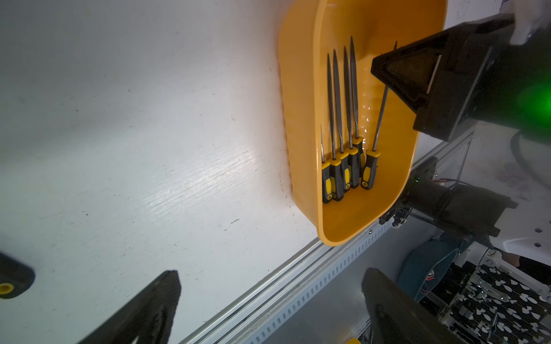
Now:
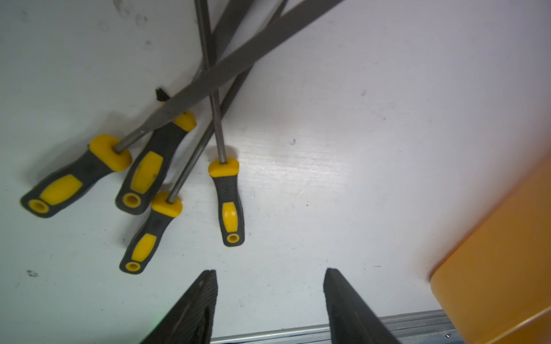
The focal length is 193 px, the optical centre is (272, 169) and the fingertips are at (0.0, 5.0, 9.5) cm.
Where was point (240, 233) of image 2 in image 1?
[15, 280]
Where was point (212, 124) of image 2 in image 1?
out of view
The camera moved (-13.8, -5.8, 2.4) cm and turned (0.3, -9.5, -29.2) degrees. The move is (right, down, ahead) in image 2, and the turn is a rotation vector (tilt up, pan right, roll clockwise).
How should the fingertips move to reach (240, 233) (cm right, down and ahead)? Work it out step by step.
In image 1: (15, 280)
Lens distortion: small
With the camera's turn undone = (15, 280) rotated by (-0.3, 9.5, 29.2) degrees = (71, 154)
Disparity in x = 71 − 240 = -169 px
Pixels from centre = 71 − 272 = -201 px
Depth = (focal length × move right − pixels from centre × move ahead) ÷ disparity = (193 × (-13.8) − (-201) × 2.4) ÷ (-169) = (-2663.4 − (-482.4)) ÷ (-169) = -2181 ÷ (-169) = 12.9 cm
Right of the camera ≈ -2.1 cm
Down from the camera ≈ 4.0 cm
From the fingertips = (right, down, depth) − fingertips = (-2.1, 4.0, 12.9) − (0.0, 5.0, 9.5) = (-2.1, -1.0, 3.4) cm
If I closed now, would that point be between the fingertips? no
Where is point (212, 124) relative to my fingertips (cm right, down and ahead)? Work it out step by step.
In image 1: out of view, so can't triangulate
Depth ≈ 10.0 cm
Right of the camera = (x − centre x) × depth ÷ focal length = (212 − 272) × 10.0 ÷ 193 = -3.1 cm
Down from the camera = (y − centre y) × depth ÷ focal length = (124 − 169) × 10.0 ÷ 193 = -2.3 cm
From the fingertips = (right, down, depth) − fingertips = (-3.1, -2.3, 10.0) − (0.0, 5.0, 9.5) = (-3.1, -7.3, 0.5) cm
If I closed now, would that point be between the fingertips? no
